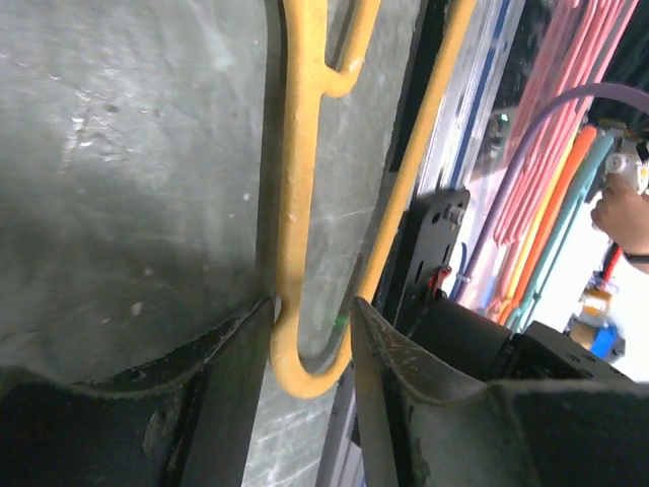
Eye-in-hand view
Prompt: For this image, determine the depth of the spot at pixel 218,281. Measure in centimeters. Round it.
Response: 13

Prompt: 36 centimeters — is the spot at pixel 406,206 closer than that to the camera?
Response: yep

Prompt: How far off is the spot at pixel 270,351 from whoever took this picture? Measure in centimeters. Round it.
Response: 16

Prompt: I need to know which of the spot at pixel 114,36 and the spot at pixel 504,376 is farther from the camera.
Response: spot at pixel 504,376

Prompt: Tell me how far it is between the spot at pixel 393,171 and the spot at pixel 270,351. Measure in centimeters. Round it.
Response: 10

Prompt: Could you estimate how far the spot at pixel 410,287 is from the camera? Measure in centimeters. Round it.
Response: 24

